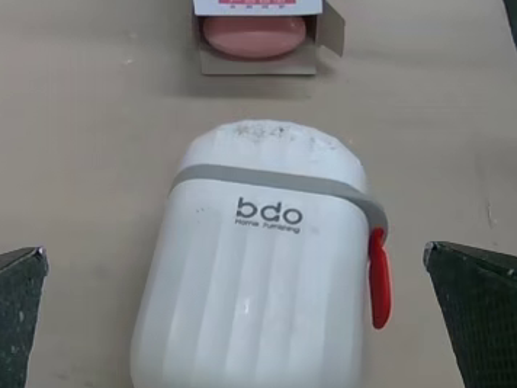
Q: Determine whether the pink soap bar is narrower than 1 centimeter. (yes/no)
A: No
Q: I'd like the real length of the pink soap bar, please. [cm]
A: 4.9 centimeters
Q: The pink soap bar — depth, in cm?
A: 26.0 centimeters
